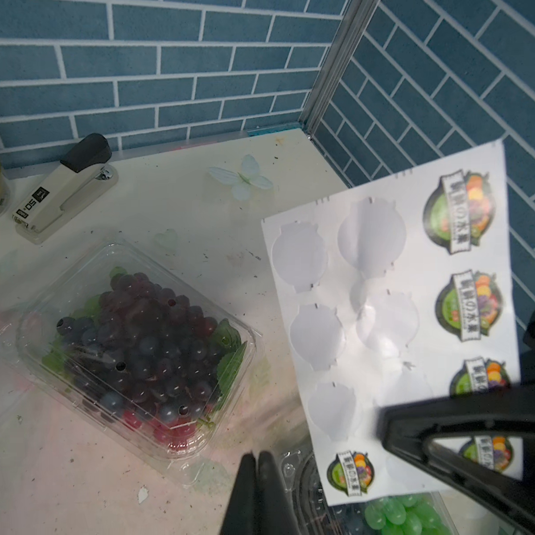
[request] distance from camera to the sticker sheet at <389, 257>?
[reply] Approximately 0.107 m.
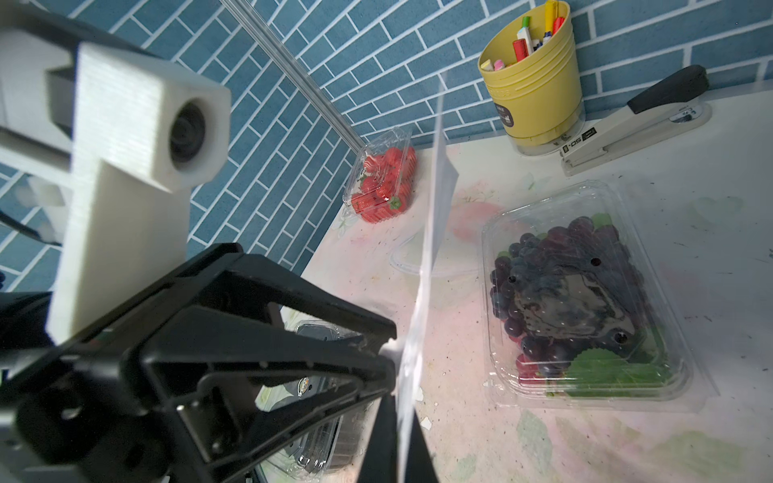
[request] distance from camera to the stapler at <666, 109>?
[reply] Approximately 0.324 m.
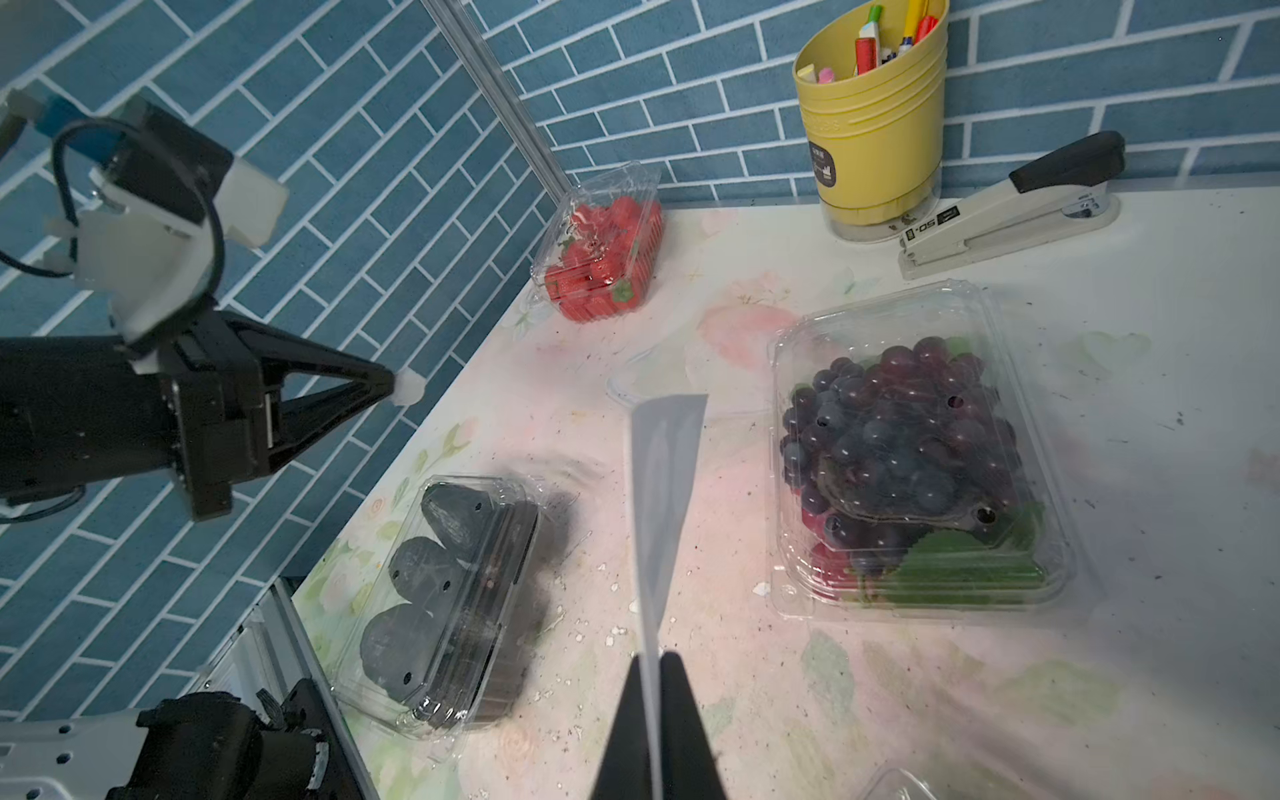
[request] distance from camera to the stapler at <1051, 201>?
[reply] Approximately 0.354 m.
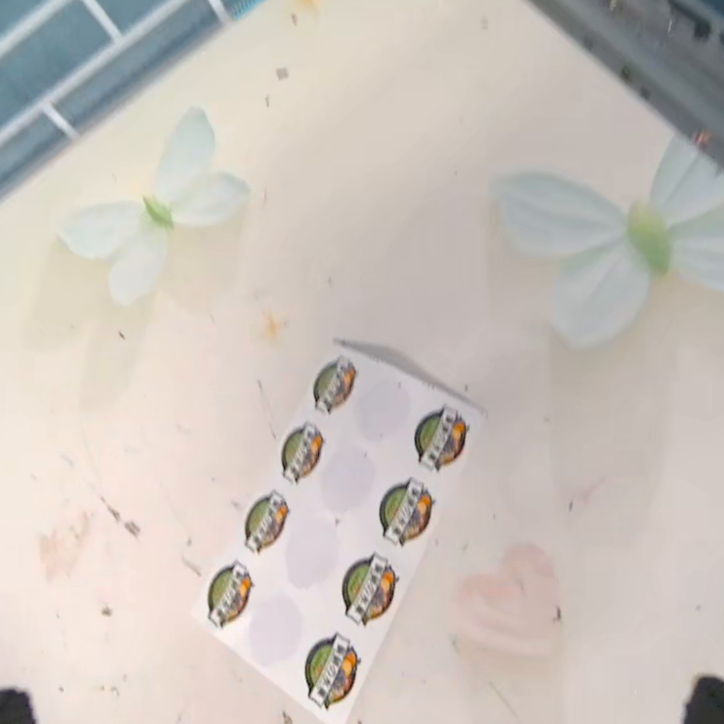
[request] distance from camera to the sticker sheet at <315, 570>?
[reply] Approximately 0.258 m.
